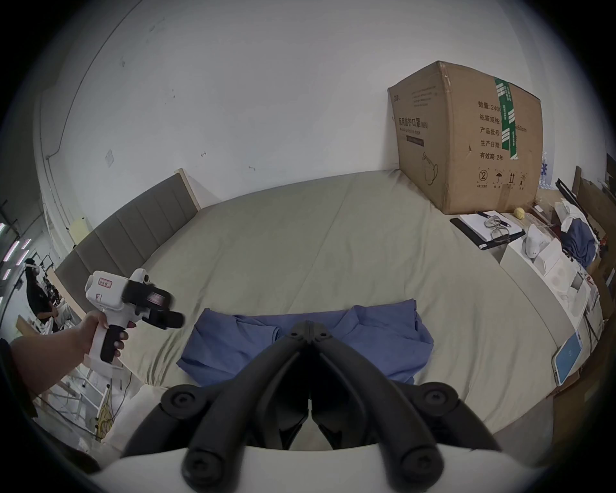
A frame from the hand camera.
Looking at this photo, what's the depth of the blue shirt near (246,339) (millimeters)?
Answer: Roughly 302 millimeters.
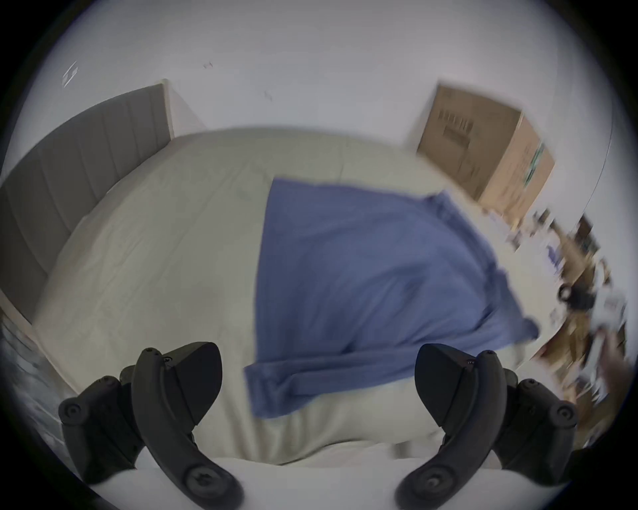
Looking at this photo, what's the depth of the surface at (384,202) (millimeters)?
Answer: Roughly 433 millimeters.
